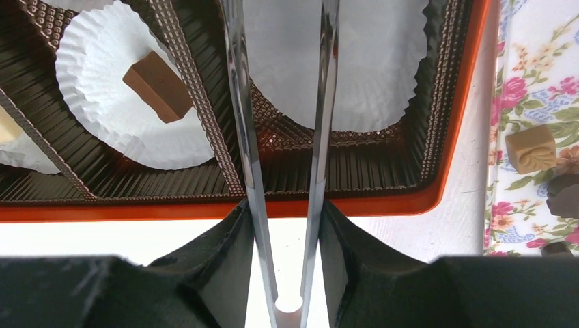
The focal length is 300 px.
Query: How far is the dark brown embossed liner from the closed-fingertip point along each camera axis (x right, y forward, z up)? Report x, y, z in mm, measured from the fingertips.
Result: 39, 23, 19
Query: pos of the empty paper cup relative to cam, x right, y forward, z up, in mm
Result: 47, 150, 53
